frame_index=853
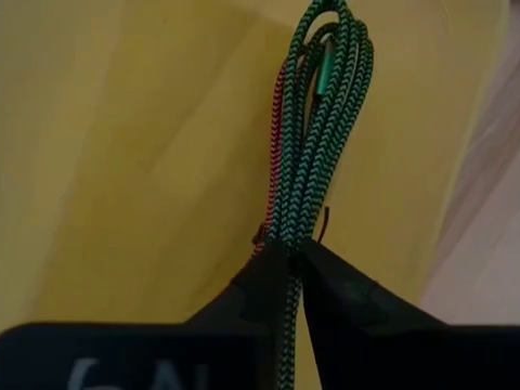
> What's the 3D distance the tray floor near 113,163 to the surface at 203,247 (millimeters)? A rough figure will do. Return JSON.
{"value_mm": 51}
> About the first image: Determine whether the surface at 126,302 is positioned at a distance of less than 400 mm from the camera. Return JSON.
{"value": true}
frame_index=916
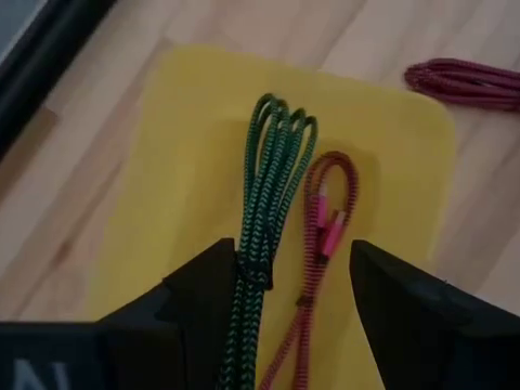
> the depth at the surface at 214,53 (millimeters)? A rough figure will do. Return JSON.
{"value_mm": 210}
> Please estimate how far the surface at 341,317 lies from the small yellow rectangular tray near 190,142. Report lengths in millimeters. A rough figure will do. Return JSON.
{"value_mm": 128}
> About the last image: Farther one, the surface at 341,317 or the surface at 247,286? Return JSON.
{"value": "surface at 341,317"}
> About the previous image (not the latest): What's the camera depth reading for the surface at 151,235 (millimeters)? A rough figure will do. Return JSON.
{"value_mm": 148}
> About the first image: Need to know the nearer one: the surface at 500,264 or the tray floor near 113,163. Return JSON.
{"value": "tray floor near 113,163"}
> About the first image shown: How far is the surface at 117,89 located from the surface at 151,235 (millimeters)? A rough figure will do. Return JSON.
{"value_mm": 61}
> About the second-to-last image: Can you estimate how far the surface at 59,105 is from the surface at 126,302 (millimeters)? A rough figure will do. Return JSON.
{"value_mm": 84}
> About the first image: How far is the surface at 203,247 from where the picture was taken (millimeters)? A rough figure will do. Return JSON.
{"value_mm": 152}
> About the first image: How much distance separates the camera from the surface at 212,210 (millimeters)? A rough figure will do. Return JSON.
{"value_mm": 151}
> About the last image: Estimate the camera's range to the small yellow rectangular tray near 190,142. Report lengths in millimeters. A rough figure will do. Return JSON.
{"value_mm": 201}
